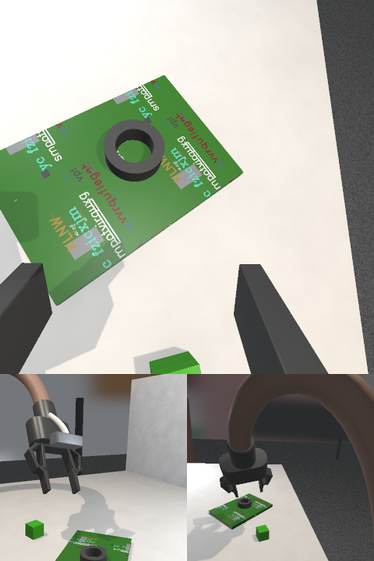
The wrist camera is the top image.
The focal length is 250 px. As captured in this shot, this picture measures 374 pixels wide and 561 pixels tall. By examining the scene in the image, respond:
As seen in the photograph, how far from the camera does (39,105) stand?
0.229 meters

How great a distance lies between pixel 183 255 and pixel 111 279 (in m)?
0.063

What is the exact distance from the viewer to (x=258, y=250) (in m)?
0.234

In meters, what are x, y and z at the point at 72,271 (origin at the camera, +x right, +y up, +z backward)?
(-0.086, -0.063, -0.181)

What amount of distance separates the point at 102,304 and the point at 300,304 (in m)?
0.169

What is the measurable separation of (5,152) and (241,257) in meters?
0.222

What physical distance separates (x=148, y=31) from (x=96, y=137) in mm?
161

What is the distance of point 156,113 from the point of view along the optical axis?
0.244 meters

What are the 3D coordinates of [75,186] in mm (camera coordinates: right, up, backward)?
(-94, 0, -201)

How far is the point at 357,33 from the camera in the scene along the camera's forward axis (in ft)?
4.778

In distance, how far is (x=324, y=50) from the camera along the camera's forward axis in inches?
52.75

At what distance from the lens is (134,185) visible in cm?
21.4

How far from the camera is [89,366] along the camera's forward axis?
173 millimetres

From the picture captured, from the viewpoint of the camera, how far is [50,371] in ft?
0.547

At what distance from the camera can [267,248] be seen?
0.775 feet

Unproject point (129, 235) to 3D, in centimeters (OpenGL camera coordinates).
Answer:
(-4.7, -4.0, -19.9)
